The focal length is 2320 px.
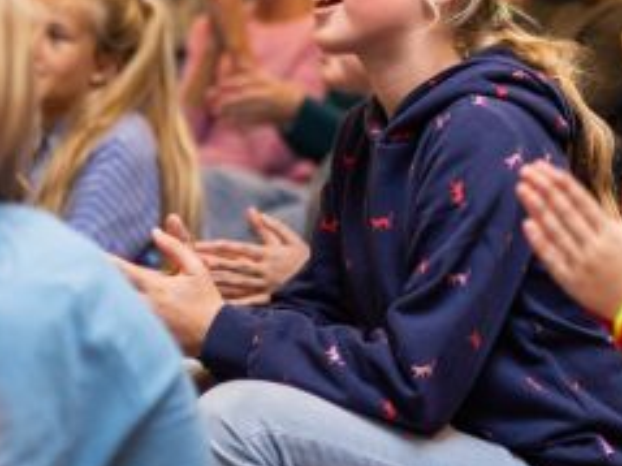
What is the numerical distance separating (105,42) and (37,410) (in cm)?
310

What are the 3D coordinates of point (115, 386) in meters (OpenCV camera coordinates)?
(-0.15, 0.12, 1.84)

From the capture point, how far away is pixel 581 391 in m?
2.87

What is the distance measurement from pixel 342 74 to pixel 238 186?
0.90 meters

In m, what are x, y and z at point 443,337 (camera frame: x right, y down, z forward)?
(0.16, 0.12, 2.75)

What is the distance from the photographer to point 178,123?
4.61 meters

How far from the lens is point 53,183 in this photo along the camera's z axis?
4.46 meters

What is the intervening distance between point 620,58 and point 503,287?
94.0 inches

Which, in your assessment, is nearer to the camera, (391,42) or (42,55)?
(391,42)

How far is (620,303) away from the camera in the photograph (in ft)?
6.84

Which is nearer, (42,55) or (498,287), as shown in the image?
(498,287)

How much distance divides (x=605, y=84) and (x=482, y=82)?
6.86 ft

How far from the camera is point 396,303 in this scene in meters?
2.80

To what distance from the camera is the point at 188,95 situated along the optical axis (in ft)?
20.9

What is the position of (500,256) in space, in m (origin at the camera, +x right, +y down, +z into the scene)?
(0.23, 0.03, 2.77)

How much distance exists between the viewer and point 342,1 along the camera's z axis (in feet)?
10.0

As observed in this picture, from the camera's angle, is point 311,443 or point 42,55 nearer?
point 311,443

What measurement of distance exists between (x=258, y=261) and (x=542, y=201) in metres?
1.33

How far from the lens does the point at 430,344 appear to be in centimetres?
275

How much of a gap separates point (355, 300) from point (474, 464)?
0.35 m

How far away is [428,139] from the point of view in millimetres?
2886
